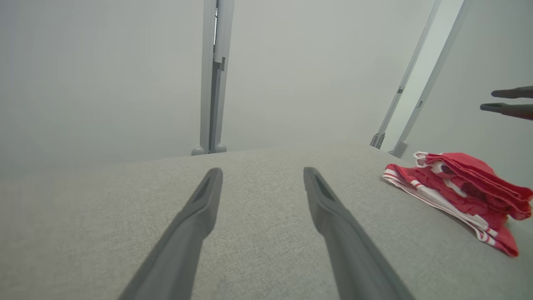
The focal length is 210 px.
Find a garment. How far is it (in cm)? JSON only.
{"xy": [458, 196], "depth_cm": 30.6}
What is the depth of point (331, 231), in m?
0.07
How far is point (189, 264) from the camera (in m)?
0.07
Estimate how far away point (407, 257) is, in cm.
20.9
